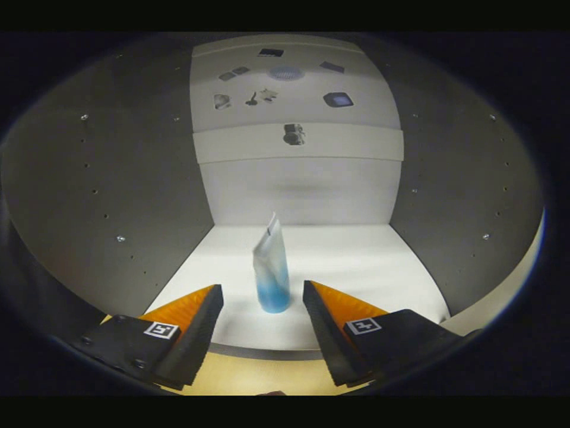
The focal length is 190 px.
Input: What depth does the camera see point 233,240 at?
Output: 37.1 centimeters
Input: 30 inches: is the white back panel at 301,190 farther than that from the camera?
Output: no
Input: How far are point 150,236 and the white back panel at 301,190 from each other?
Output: 29.4 centimeters
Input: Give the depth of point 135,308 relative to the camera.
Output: 16.7 centimeters
